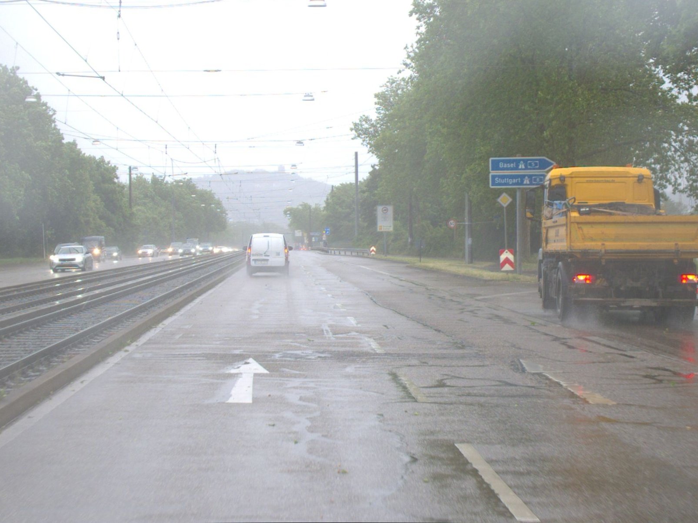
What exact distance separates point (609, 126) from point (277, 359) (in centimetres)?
4982

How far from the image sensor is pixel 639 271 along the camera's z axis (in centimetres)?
2647

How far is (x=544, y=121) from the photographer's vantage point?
212 ft

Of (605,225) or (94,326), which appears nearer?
(605,225)

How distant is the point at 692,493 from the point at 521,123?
191ft

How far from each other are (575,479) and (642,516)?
1.19m

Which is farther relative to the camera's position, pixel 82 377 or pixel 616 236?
pixel 616 236

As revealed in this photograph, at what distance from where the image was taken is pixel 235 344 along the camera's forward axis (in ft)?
70.2

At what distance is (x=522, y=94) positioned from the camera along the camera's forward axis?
65110 millimetres

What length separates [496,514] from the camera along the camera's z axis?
837 centimetres

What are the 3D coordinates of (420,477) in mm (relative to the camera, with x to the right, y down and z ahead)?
(467, 1400, 9735)

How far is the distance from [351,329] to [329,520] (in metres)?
16.4

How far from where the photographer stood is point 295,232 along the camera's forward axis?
198ft

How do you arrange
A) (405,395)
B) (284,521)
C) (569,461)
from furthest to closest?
(405,395), (569,461), (284,521)

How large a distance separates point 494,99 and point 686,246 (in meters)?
42.9

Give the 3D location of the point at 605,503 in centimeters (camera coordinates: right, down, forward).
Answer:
(149, 140, 876)

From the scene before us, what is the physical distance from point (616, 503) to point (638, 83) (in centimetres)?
6062

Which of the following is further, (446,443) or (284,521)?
(446,443)

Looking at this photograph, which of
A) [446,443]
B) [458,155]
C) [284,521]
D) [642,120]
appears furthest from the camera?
[458,155]

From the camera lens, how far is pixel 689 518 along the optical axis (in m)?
8.32

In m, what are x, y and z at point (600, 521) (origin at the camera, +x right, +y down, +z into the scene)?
(1.38, 1.41, 8.20)

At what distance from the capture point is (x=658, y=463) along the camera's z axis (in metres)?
10.4

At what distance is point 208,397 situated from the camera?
572 inches
